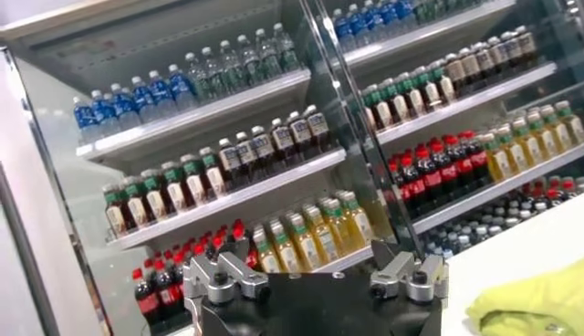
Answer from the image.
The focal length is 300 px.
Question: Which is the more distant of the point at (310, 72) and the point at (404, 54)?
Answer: point at (404, 54)

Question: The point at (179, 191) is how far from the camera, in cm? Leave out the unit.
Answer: 104.1

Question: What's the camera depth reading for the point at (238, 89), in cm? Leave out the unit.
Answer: 115.2

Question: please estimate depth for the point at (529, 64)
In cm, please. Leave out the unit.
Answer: 125.9

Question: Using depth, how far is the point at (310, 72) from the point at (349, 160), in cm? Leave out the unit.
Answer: 36.1

